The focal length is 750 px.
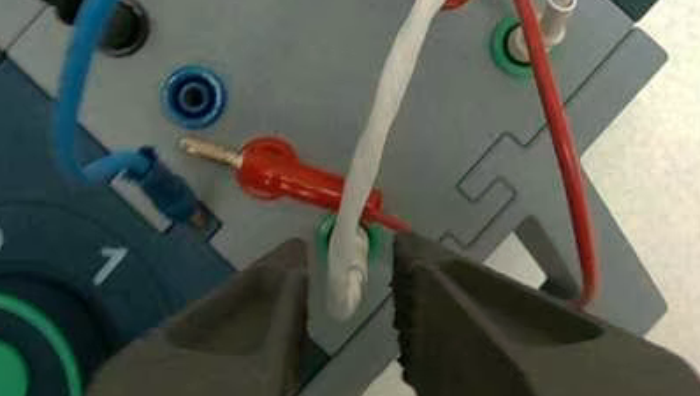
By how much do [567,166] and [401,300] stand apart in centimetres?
5.3

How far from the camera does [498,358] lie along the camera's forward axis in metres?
0.088

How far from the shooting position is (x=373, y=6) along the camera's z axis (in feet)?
0.531

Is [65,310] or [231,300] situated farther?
[65,310]

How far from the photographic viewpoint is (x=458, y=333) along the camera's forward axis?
0.335ft

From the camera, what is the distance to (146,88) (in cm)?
16.2

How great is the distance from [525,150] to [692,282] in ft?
0.408

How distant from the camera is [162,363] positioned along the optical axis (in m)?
0.084

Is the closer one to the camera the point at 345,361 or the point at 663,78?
the point at 345,361

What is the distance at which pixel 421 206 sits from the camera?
16.5cm

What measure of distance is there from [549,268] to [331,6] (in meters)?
0.078

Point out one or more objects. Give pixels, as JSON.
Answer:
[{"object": "white wire", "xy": [394, 85]}, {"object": "blue wire", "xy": [80, 67]}]

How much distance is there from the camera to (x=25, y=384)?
145 mm

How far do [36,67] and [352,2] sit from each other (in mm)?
72

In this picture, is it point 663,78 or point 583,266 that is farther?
point 663,78

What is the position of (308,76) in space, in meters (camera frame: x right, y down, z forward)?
(-0.009, -0.027, 0.163)

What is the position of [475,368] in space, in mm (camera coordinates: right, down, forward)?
(16, 21, 97)

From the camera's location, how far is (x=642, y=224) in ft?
0.836
